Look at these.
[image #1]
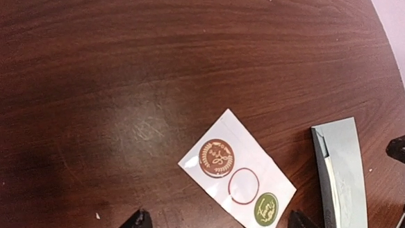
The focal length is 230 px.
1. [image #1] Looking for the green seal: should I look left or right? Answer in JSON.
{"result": "right"}
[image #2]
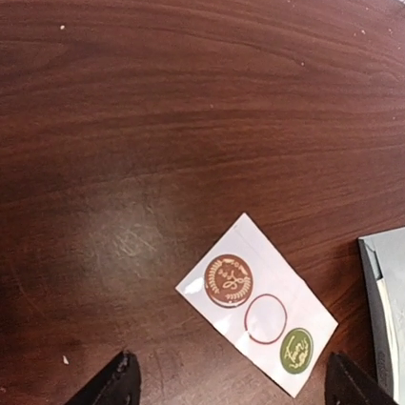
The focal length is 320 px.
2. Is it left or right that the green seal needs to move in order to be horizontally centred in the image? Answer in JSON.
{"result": "left"}
